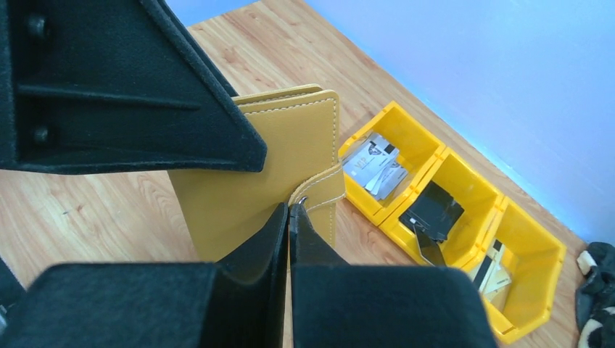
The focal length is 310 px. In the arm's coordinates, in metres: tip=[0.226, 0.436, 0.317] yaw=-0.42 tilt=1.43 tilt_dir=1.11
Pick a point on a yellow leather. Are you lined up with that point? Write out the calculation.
Yellow leather: pixel (229, 199)
Going straight down, the gripper lands at: (241, 308)
Gap right in the picture ≈ -0.029 m
Gap up in the picture ≈ 0.001 m
Picture right, in the arm's axes = (cos(yaw), sin(yaw)) = (cos(-0.42), sin(-0.42)) = (0.913, -0.408)
Picture up, in the arm's axes = (-sin(yaw), cos(yaw)) = (0.408, 0.913)
Move = gap right × picture right + gap up × picture up = -0.029 × (0.913, -0.408) + 0.001 × (0.408, 0.913) = (-0.026, 0.013) m
New position = tip + move = (0.226, 0.436) + (-0.026, 0.013) = (0.200, 0.449) m
Distance to move = √((-0.026)² + 0.013²) = 0.029 m
Lined up (within 0.02 m)? 0.029 ≥ 0.02, so no
